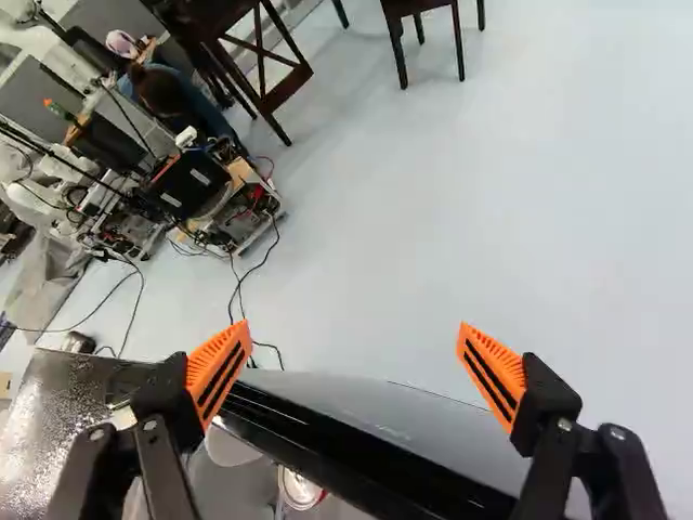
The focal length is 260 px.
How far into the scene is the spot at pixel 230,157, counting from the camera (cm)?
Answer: 136.3 cm.
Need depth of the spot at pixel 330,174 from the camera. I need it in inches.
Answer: 61.2 in.
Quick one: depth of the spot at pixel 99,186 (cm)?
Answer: 169.6 cm.
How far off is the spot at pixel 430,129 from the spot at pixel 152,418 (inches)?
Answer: 62.1 in.
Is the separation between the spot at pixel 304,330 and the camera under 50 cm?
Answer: No.
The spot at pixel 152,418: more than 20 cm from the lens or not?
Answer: No.
